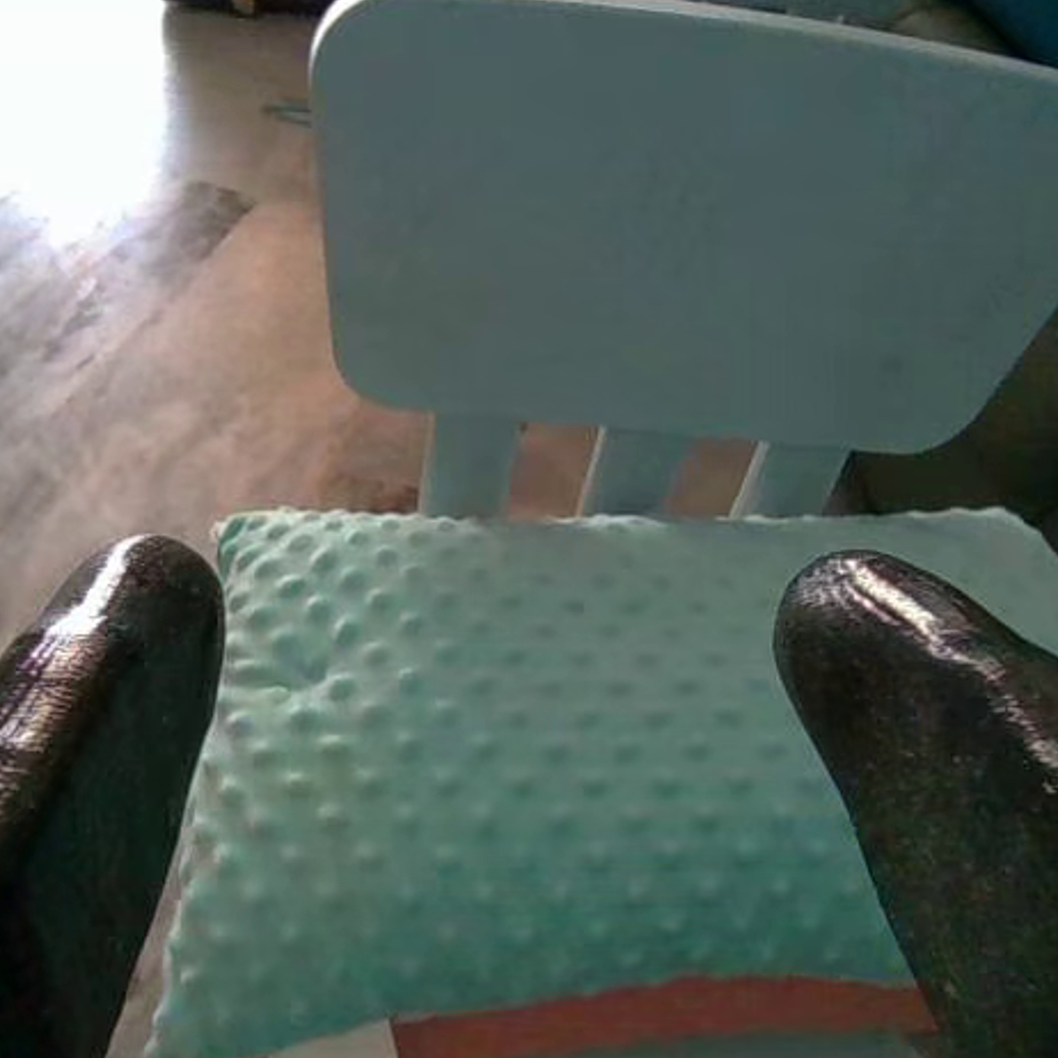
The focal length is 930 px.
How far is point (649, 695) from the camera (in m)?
0.397
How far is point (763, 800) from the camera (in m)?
0.371
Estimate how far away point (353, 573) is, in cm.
43.7
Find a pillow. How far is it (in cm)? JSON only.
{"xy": [553, 761], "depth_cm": 37.5}
